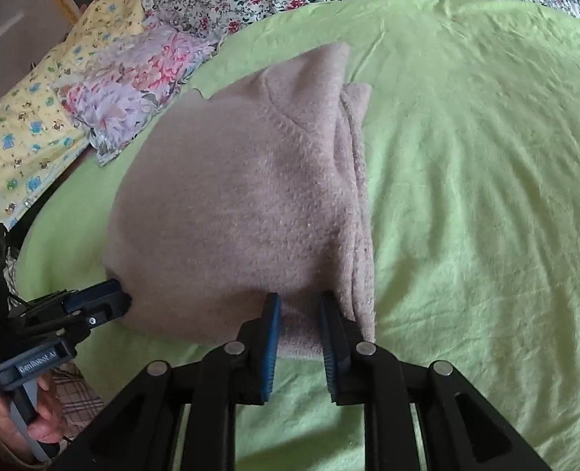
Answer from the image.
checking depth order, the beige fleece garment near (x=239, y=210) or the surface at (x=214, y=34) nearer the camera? the beige fleece garment near (x=239, y=210)
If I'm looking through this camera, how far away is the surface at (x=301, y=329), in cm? roughly 10.8 cm
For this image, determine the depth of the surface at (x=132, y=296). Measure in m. roughly 0.148 m
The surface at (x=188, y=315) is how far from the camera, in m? roughly 0.128 m
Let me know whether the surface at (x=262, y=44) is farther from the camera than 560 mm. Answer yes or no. no
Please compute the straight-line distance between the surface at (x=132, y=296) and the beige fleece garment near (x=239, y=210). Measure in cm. roughly 10.0 cm
